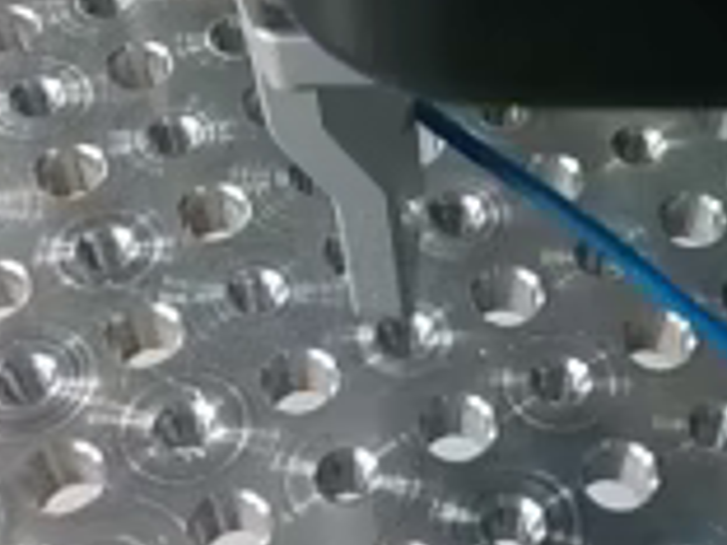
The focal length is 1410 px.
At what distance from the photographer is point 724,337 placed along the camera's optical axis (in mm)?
168

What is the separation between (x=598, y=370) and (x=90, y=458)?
61 millimetres

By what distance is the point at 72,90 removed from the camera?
7.97 inches

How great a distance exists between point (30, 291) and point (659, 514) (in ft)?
0.270

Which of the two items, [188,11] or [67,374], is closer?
[67,374]

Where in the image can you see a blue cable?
[668, 291]

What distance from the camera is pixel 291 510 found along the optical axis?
165mm

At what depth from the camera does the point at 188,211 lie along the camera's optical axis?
191 mm

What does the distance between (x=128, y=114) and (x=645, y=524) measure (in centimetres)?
9.0

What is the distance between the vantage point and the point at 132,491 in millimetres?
168

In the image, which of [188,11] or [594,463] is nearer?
[594,463]

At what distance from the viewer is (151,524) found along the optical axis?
0.166m

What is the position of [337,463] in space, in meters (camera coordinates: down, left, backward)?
(0.022, 0.003, -0.169)

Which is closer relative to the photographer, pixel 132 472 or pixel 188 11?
pixel 132 472

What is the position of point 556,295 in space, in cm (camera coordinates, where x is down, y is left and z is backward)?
(0.3, -2.5, -18.0)

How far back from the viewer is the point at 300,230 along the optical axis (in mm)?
188

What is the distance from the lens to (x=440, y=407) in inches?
6.78

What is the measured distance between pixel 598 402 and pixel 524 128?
0.044 meters
